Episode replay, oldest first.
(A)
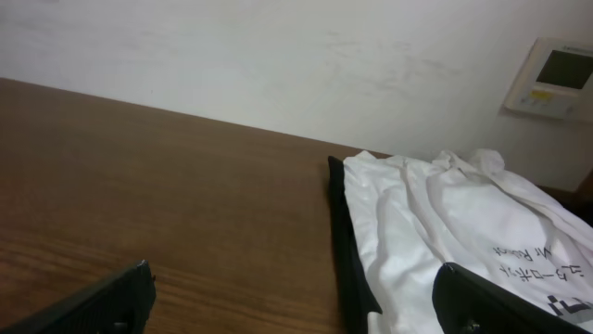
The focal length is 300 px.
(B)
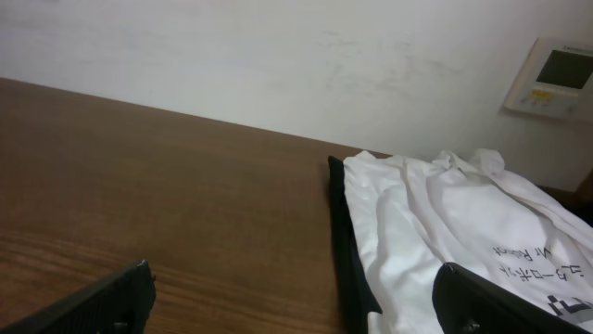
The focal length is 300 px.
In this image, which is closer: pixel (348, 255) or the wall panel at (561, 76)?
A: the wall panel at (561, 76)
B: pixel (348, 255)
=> B: pixel (348, 255)
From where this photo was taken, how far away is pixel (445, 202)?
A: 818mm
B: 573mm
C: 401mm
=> C: 401mm
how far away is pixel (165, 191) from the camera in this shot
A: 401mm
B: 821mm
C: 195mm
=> A: 401mm
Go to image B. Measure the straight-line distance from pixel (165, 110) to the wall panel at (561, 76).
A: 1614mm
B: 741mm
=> B: 741mm
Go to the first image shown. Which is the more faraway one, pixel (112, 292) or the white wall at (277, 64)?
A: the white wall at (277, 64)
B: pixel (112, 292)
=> A: the white wall at (277, 64)
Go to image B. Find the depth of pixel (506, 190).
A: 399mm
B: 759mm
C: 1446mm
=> A: 399mm
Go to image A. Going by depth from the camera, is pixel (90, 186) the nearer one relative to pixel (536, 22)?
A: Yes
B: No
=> A: Yes
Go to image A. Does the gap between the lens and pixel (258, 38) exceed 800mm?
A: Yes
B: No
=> B: No
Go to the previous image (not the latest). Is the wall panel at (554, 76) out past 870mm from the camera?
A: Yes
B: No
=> B: No
